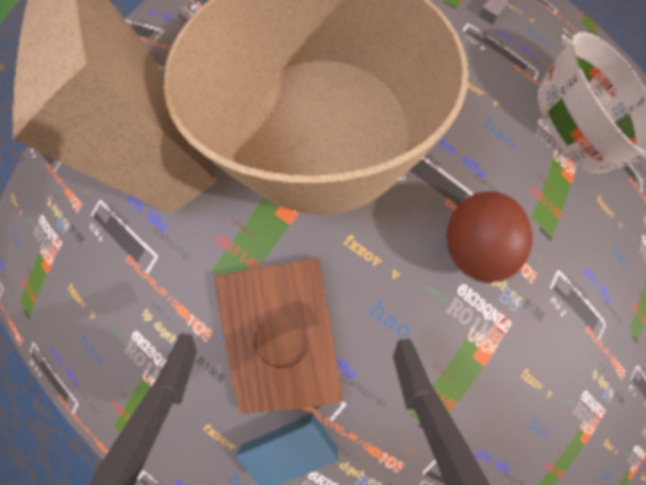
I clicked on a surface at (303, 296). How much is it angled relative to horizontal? about 0°
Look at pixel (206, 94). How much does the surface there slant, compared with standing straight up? about 6°
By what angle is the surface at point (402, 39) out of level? about 84°
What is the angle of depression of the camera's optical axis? about 82°
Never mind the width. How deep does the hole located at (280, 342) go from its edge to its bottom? about 0.3 cm
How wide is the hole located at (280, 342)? about 3.5 cm
